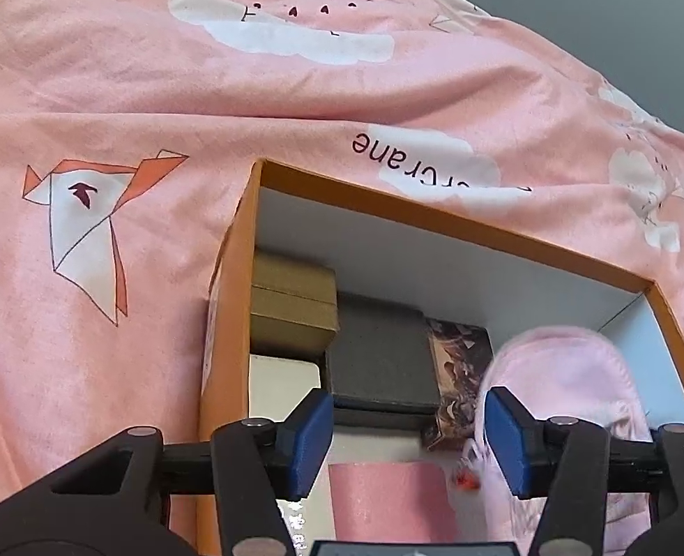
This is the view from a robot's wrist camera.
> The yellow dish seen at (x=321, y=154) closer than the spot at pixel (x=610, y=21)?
not in view
> Judge whether the dark grey box lies more than 5.7 inches away from the camera.
yes
> Where in the image do you see a tan box, and how far from the camera (in inches)?
(x=293, y=305), 10.5 inches
